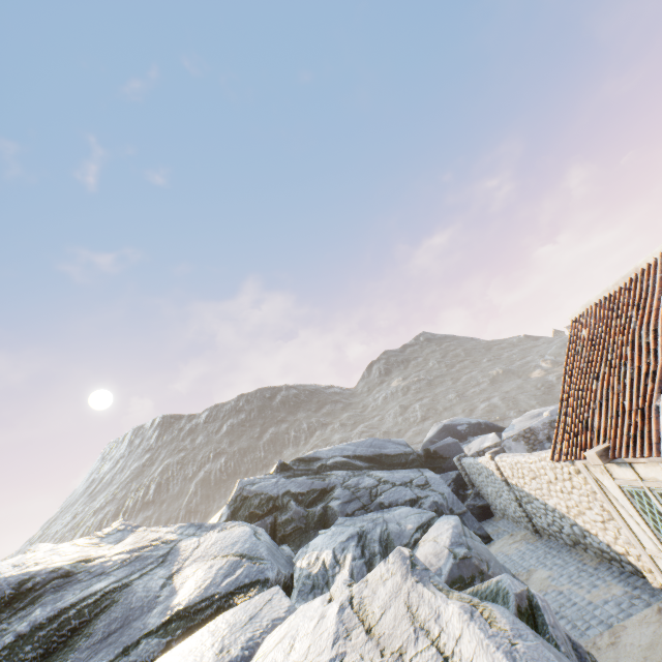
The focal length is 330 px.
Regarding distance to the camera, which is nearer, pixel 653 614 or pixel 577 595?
pixel 653 614

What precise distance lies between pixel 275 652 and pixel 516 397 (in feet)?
203

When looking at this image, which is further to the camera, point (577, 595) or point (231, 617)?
point (577, 595)

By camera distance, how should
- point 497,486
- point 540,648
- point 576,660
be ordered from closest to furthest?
1. point 540,648
2. point 576,660
3. point 497,486

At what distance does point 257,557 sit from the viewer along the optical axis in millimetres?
9500

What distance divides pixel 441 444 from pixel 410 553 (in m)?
18.9

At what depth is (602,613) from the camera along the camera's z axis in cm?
724

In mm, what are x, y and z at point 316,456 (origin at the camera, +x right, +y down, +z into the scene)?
(-967, 8104, 21344)

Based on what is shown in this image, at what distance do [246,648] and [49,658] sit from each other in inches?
212

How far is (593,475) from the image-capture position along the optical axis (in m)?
7.25

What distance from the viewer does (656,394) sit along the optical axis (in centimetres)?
569

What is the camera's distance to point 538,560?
426 inches

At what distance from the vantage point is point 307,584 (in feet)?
32.7

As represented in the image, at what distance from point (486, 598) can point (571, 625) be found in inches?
203

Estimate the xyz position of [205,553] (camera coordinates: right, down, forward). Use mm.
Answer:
(-4002, 7097, 10539)

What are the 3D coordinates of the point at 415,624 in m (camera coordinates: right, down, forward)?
(0.88, 3.05, 3.44)

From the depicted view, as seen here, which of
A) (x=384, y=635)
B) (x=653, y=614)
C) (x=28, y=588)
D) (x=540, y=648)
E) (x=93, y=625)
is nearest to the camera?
(x=540, y=648)

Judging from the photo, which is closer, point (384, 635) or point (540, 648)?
point (540, 648)

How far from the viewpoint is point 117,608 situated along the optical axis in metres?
8.39

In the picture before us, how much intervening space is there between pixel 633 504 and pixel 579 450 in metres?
1.23

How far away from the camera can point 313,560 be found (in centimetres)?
1112

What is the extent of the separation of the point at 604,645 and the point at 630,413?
4.58 metres

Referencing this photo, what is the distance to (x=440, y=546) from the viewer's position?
9258 millimetres
